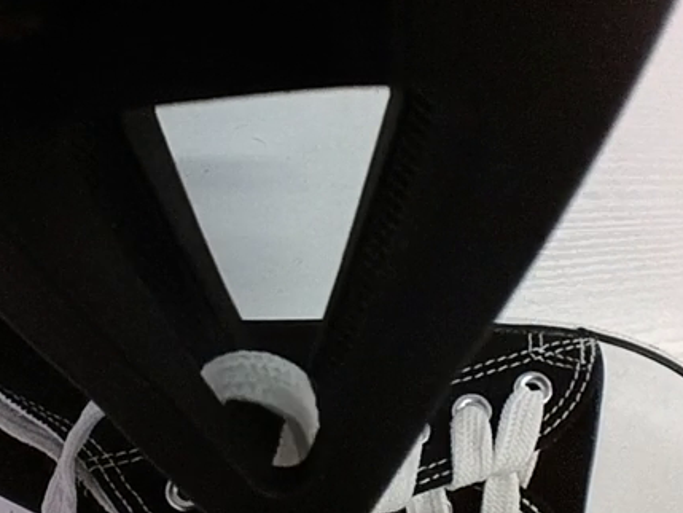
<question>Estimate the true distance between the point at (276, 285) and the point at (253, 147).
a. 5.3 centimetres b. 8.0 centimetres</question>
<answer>a</answer>
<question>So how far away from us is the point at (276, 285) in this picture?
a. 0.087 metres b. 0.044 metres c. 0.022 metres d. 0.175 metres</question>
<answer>d</answer>
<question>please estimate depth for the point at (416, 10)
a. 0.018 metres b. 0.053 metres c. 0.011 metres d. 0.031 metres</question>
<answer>d</answer>
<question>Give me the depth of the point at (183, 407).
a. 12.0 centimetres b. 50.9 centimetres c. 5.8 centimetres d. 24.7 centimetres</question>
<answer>c</answer>
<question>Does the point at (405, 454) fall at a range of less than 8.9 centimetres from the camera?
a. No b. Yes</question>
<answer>b</answer>
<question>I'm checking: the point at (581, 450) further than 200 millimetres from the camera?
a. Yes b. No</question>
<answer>b</answer>
